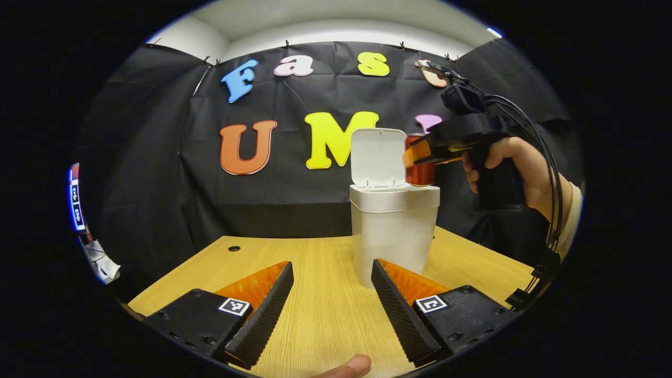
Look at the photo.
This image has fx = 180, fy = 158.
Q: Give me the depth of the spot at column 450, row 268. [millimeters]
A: 375mm
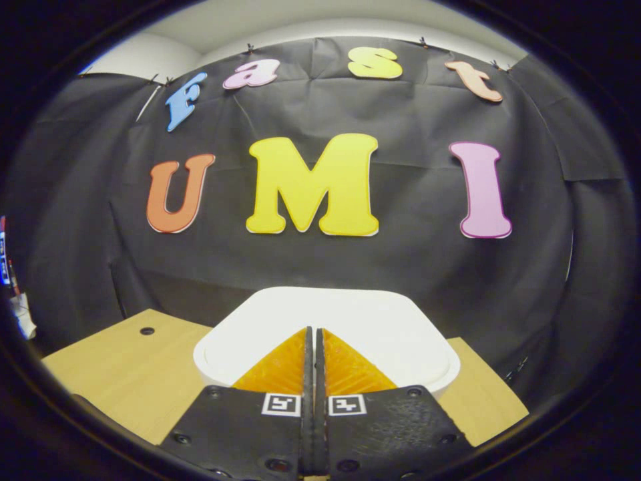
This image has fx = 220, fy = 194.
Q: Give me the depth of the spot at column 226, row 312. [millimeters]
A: 569mm
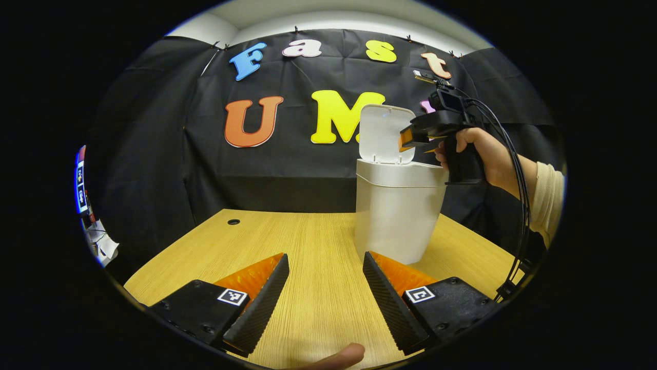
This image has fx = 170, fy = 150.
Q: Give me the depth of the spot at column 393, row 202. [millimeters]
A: 281mm
